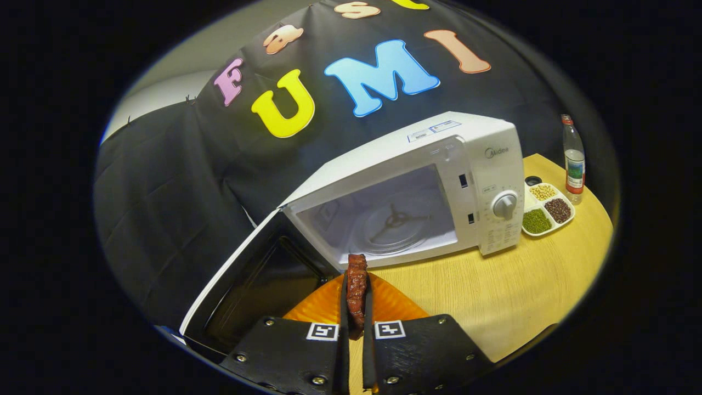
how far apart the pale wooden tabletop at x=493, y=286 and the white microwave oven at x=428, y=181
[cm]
34.6 cm
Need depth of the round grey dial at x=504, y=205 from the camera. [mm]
171 mm
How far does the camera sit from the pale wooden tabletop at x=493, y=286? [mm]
193 mm
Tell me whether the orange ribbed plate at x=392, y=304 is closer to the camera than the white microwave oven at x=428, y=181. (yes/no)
Yes
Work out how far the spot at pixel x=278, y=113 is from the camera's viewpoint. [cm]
63.4 cm
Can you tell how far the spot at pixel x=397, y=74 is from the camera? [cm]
45.2 cm
